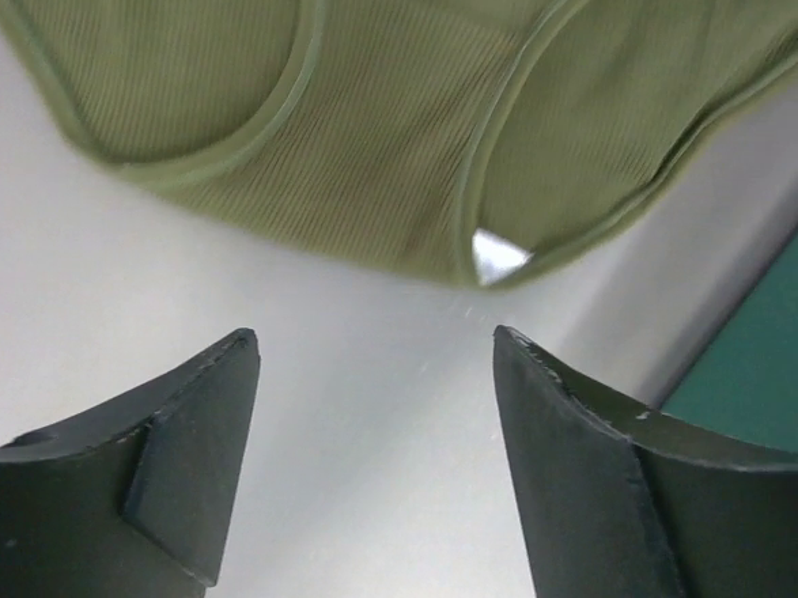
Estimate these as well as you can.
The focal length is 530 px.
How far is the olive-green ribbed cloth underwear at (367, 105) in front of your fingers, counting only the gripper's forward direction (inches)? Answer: About 3 in.
